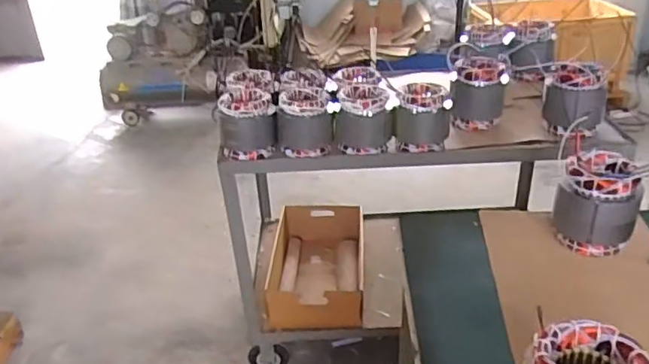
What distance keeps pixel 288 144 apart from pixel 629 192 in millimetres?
838

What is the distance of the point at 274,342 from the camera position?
6.220 ft

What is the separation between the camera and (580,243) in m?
1.183

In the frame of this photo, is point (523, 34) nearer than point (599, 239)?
No

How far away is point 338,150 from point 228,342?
975 millimetres

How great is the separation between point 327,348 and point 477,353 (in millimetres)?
1156

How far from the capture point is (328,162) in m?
1.585

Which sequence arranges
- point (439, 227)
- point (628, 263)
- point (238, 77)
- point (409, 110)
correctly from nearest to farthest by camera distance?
point (628, 263)
point (439, 227)
point (409, 110)
point (238, 77)

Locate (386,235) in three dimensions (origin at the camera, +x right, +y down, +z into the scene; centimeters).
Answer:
(23.1, 20.0, 212.2)

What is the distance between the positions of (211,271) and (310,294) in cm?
61.1

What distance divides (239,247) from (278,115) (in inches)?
16.24

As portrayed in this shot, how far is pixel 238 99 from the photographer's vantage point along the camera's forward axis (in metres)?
1.557

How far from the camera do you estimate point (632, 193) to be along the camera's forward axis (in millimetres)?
1117

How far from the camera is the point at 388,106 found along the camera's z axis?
1523 mm

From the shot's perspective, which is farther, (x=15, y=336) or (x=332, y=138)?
(x=15, y=336)

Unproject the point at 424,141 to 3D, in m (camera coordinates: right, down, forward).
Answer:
(0.275, -0.111, 1.572)

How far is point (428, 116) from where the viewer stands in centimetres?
153.5

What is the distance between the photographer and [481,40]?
2.008 meters

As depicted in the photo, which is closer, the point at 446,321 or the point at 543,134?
the point at 446,321

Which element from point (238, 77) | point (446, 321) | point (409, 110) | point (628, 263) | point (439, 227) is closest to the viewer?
point (446, 321)

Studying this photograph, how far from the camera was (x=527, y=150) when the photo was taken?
1.540m

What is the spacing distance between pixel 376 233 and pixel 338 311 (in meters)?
0.393

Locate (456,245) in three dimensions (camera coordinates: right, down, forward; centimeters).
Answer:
(29.0, 13.9, 125.0)
